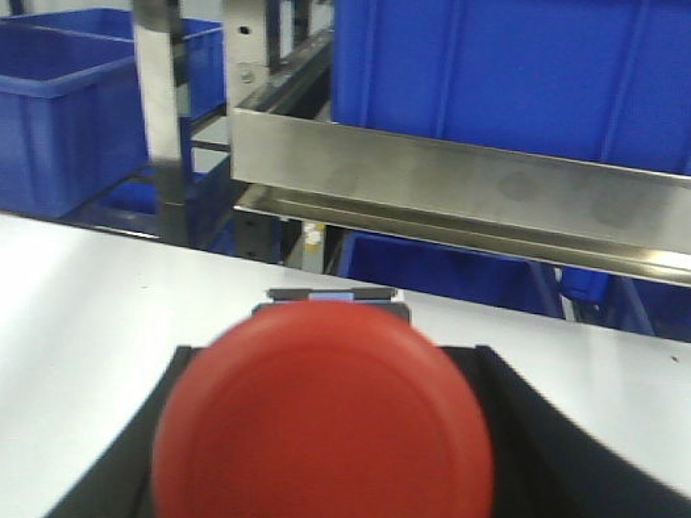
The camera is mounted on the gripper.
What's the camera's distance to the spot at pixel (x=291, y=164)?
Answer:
About 584 millimeters.
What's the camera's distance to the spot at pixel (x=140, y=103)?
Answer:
About 916 millimeters.
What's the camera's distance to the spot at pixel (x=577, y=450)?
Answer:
About 87 millimeters.
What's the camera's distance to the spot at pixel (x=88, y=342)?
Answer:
About 579 millimeters.
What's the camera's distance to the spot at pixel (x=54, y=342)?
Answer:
About 575 millimeters.
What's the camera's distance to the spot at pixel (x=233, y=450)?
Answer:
About 78 millimeters.
